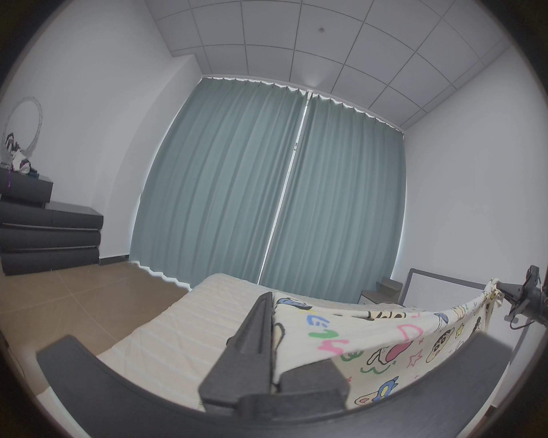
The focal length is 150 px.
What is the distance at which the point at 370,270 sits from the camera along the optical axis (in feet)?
4.973

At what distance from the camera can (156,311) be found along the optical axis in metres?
0.904

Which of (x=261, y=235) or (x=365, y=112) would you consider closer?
(x=261, y=235)

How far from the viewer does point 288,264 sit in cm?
147.4

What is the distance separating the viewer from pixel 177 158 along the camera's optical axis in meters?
1.529

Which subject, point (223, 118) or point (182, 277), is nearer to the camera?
point (182, 277)

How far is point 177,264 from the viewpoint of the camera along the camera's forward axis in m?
1.441

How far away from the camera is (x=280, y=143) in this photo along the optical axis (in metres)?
1.567

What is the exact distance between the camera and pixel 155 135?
4.531 ft

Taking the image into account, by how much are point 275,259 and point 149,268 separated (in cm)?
155.1

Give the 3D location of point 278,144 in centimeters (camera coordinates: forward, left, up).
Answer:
(157.0, -6.0, 85.0)

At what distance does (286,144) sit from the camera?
1575mm

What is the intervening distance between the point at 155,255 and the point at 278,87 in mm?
2756

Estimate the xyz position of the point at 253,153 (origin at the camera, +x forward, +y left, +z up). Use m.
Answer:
(1.554, 0.218, 0.727)

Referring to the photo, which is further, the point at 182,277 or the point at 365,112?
the point at 365,112

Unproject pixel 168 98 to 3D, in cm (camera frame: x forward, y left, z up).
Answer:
(128.9, 132.9, 153.0)

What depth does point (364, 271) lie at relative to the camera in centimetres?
150.9

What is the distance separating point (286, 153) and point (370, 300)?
1.947 meters

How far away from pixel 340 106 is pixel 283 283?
243.1 cm

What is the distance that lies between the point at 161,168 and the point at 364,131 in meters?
2.713

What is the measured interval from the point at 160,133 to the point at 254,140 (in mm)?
1259
